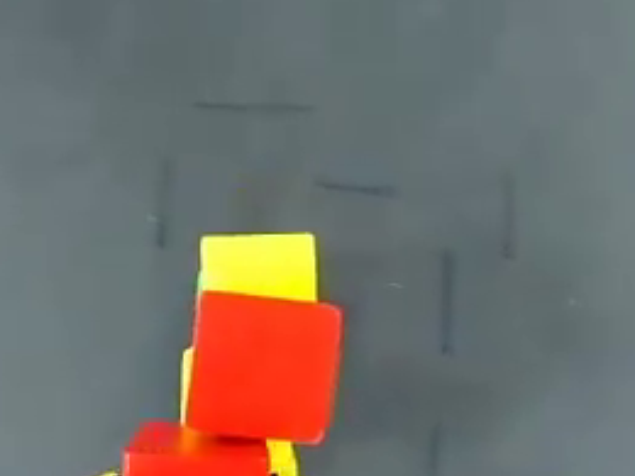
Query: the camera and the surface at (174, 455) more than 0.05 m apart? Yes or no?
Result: yes
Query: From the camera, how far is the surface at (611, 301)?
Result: around 0.241 m
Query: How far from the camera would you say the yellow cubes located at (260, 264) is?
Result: around 0.133 m
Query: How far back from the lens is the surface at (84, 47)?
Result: around 0.229 m
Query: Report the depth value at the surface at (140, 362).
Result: around 0.210 m
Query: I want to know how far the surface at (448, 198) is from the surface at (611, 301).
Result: around 0.108 m
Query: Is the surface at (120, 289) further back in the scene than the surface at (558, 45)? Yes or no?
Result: no
